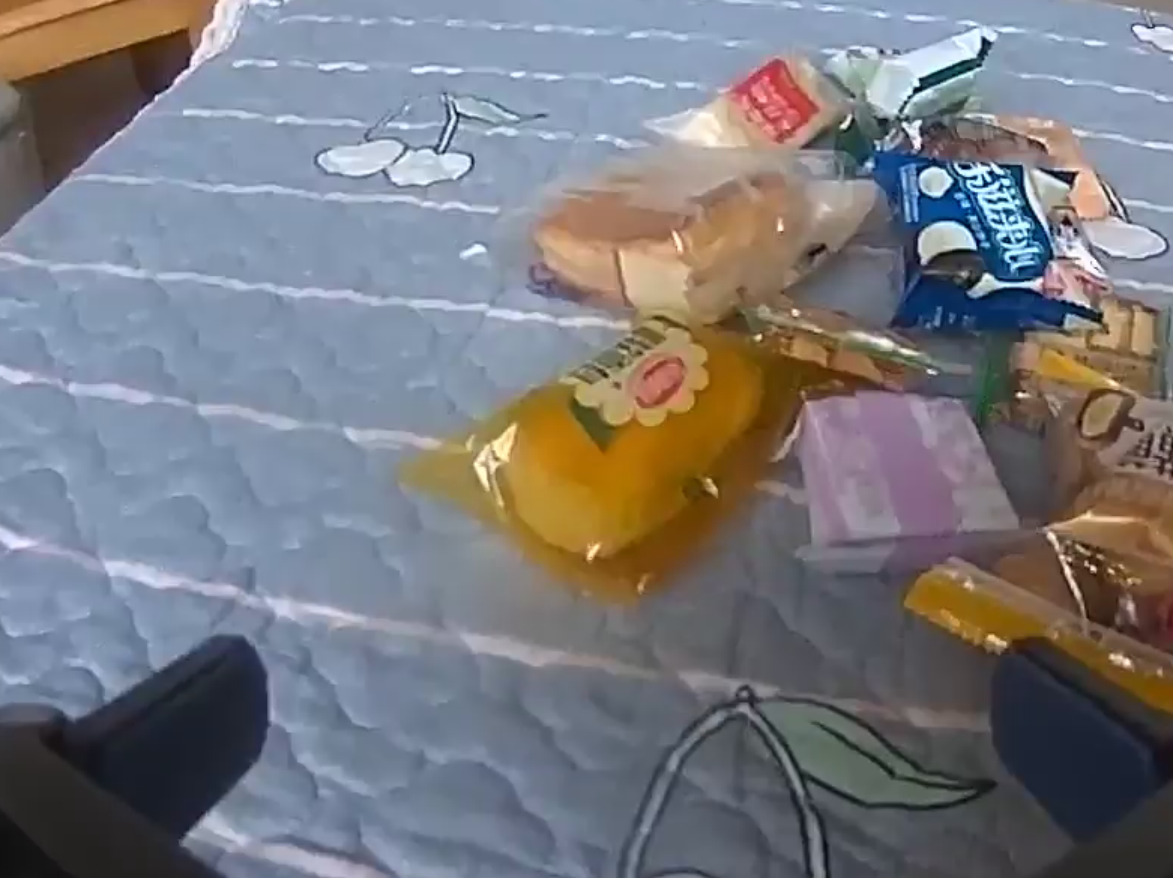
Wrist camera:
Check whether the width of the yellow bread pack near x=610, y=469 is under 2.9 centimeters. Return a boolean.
false
